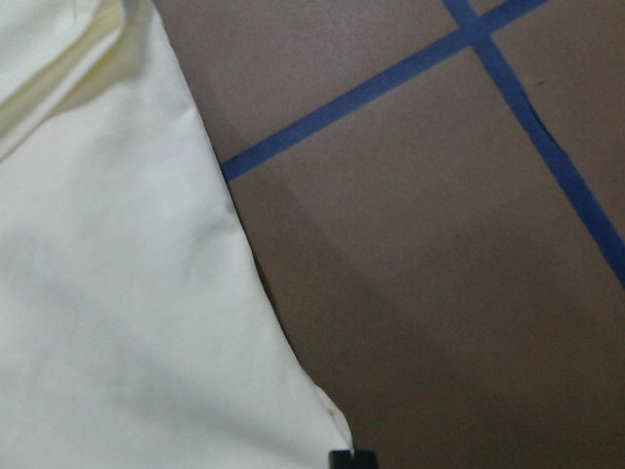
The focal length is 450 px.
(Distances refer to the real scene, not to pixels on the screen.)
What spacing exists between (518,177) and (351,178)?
0.074m

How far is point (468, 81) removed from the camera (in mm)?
209

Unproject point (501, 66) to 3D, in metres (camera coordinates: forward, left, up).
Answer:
(0.207, -0.086, 0.076)

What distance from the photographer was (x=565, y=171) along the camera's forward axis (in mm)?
198

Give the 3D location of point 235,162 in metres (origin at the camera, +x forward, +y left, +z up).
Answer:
(0.224, 0.039, 0.035)

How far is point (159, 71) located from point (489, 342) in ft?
0.685

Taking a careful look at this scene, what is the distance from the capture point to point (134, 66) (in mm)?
238

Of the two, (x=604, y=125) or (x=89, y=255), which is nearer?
(x=604, y=125)

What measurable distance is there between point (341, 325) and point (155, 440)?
10.3cm

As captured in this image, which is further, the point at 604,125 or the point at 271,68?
the point at 271,68

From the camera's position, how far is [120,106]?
0.237 m

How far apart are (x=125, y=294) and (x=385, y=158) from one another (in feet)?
0.469

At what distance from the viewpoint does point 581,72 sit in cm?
20.2

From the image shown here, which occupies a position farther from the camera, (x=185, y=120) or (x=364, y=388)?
(x=185, y=120)

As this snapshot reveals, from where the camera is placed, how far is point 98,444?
21.7 centimetres

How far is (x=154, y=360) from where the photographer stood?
21.8cm

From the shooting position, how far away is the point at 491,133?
0.672ft

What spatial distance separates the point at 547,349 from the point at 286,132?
15.3 cm

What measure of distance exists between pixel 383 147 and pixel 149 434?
175mm

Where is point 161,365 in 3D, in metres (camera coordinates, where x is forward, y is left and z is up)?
(0.217, 0.073, -0.064)

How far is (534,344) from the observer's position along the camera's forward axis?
193mm
